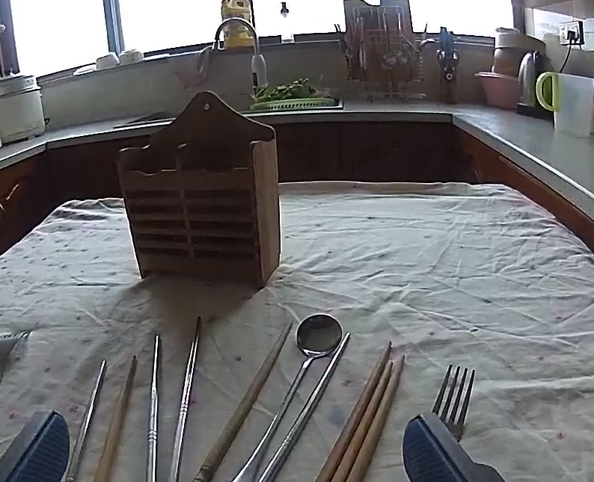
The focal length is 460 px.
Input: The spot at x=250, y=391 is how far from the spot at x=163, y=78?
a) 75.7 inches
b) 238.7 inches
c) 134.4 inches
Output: a
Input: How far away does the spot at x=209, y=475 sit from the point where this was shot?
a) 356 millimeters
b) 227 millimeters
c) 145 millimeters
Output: b
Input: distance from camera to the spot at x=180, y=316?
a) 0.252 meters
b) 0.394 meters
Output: b
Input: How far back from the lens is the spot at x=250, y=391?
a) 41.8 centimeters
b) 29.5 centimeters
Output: b
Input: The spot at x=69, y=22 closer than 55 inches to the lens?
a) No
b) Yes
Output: a
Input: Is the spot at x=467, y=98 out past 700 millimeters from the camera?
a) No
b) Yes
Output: b
